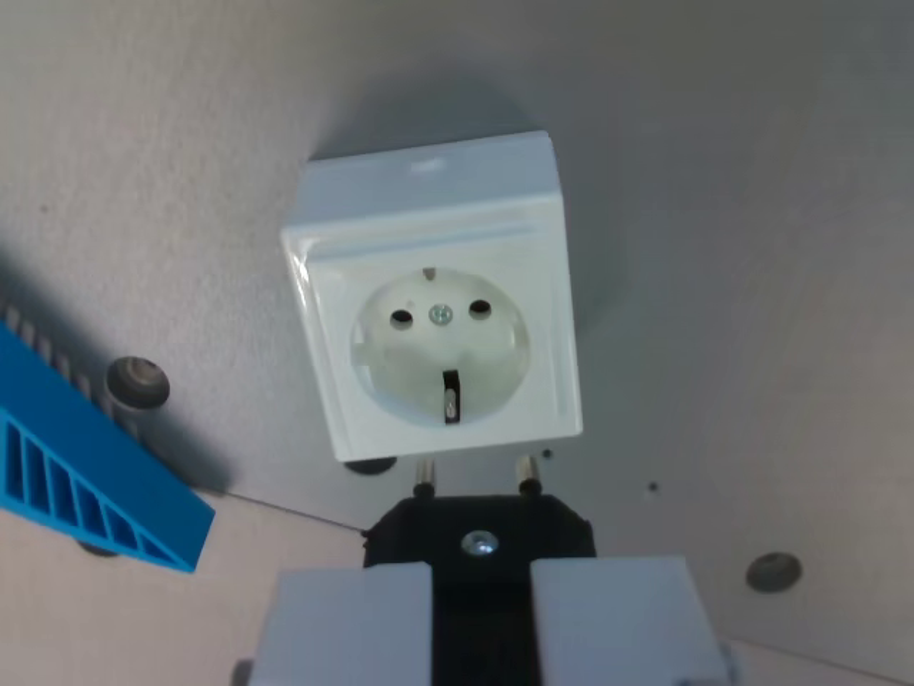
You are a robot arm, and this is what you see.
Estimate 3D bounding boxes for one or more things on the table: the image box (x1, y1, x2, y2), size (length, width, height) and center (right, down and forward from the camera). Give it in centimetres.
- white power socket: [283, 133, 583, 462], [6.1, 5.9, 5.2], [-0.3, -1.3, 21.3] cm

